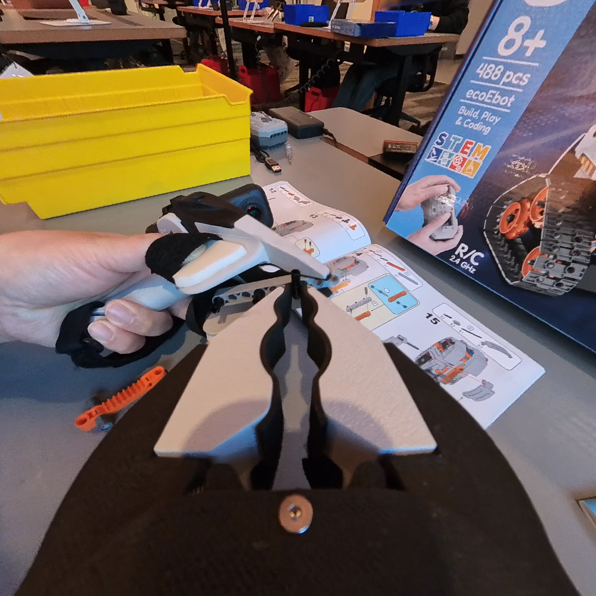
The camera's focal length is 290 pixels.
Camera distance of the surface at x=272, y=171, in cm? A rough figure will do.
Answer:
44cm.
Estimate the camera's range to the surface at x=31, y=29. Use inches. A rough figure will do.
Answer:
42in.
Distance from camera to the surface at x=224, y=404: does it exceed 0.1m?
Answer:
No.
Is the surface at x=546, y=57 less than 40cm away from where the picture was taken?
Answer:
Yes.
